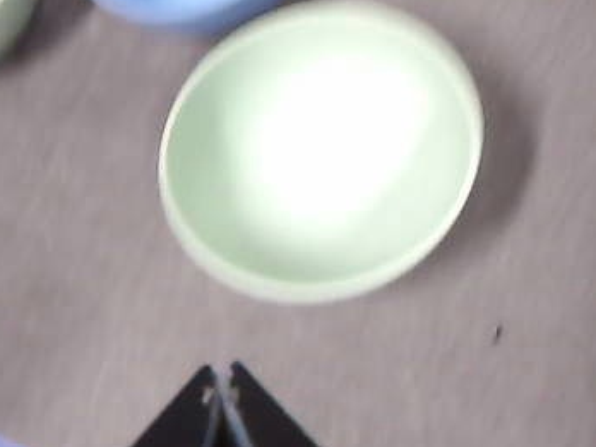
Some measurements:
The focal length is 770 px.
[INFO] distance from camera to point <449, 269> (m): 0.36
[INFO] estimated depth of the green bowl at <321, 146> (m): 0.39
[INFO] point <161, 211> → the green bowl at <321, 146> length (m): 0.09
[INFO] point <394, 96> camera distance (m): 0.37
